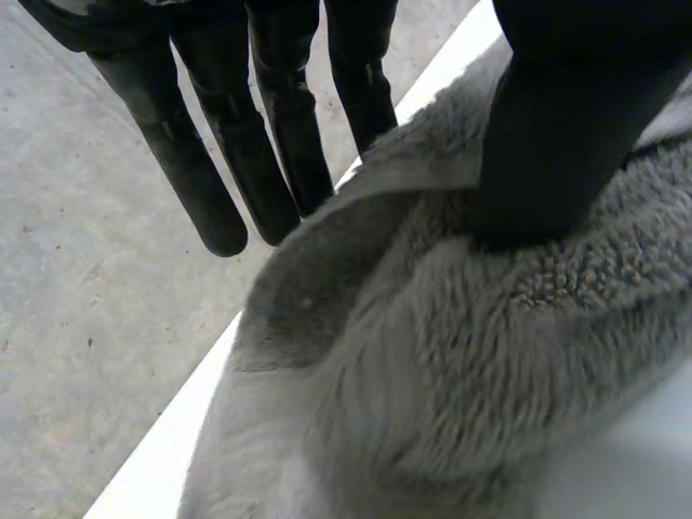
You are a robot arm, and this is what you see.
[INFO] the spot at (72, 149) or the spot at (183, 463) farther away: The spot at (72, 149).
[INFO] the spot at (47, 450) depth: 15.1 inches.
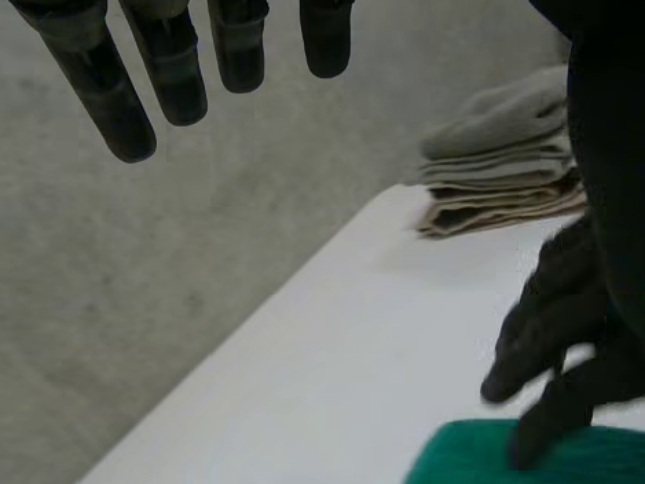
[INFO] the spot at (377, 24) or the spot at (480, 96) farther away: The spot at (377, 24).
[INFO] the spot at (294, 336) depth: 25.8 inches.
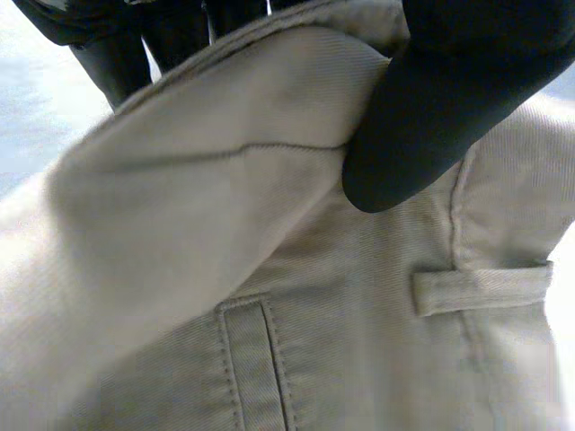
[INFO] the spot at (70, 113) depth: 22.4 inches.
